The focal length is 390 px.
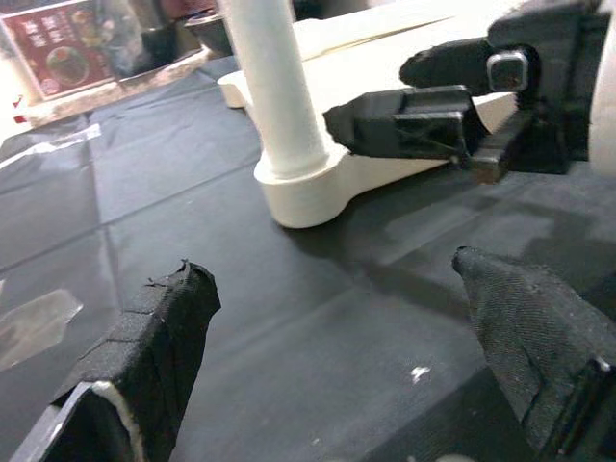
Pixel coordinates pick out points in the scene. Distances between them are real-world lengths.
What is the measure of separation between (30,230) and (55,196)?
65 mm

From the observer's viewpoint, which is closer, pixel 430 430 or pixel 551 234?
pixel 430 430

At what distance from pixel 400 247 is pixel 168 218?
0.579 feet

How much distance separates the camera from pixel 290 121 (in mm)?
213

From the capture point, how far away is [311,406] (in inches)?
5.71

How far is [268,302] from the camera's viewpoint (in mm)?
196

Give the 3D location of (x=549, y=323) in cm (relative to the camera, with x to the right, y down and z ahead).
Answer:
(4.0, 1.6, 6.8)

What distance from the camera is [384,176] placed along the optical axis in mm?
254

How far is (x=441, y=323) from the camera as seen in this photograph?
163 millimetres

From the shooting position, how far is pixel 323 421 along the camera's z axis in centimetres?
14.0

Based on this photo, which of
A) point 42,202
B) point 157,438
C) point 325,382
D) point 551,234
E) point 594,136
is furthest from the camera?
point 42,202

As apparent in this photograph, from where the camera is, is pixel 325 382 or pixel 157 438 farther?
pixel 325 382

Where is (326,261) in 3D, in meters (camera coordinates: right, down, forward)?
(0.006, 0.016, 0.214)

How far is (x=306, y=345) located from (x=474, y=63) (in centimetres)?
13.8

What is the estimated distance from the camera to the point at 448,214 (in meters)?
0.224

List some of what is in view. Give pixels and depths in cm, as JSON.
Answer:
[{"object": "socket", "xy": [290, 188], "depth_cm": 22.6}]

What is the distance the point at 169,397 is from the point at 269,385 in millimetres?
87

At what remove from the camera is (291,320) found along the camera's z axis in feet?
0.599
